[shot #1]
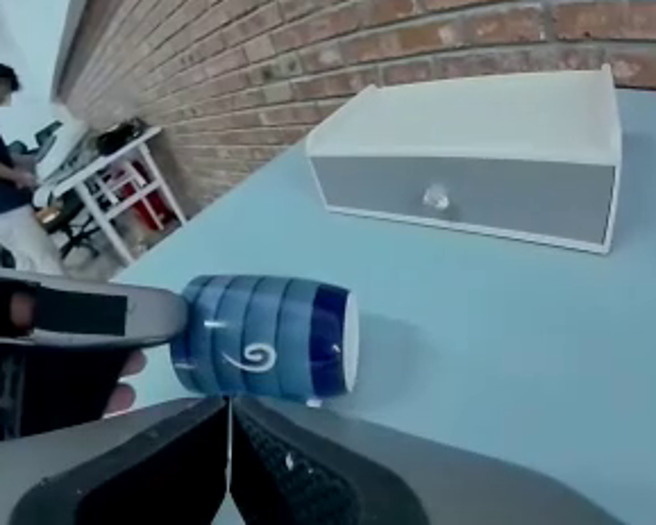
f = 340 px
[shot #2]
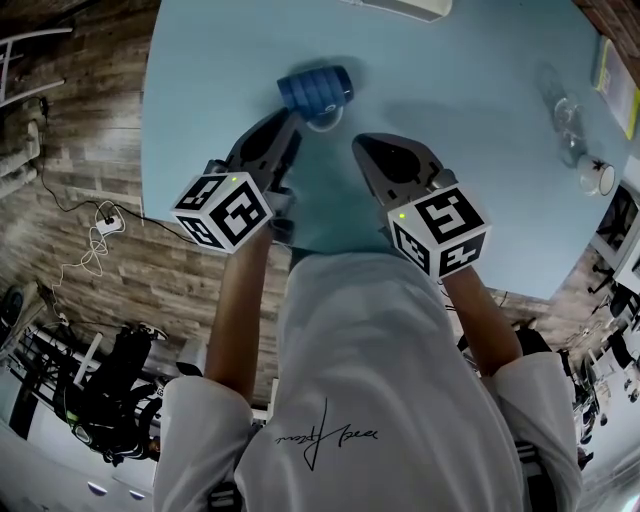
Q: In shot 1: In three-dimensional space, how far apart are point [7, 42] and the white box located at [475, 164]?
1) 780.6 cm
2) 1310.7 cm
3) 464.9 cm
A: 3) 464.9 cm
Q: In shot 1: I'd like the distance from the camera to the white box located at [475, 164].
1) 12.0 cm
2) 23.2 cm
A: 2) 23.2 cm
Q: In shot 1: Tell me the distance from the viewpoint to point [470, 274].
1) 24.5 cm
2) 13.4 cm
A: 1) 24.5 cm
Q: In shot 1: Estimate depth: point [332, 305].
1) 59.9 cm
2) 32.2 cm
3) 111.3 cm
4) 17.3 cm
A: 4) 17.3 cm
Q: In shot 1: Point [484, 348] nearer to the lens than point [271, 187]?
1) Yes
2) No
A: 1) Yes
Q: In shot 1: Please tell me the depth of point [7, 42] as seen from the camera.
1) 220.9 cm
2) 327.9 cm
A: 1) 220.9 cm
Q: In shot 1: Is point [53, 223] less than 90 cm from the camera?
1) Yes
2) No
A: 2) No
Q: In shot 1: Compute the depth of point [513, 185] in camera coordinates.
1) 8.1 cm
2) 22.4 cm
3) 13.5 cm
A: 2) 22.4 cm
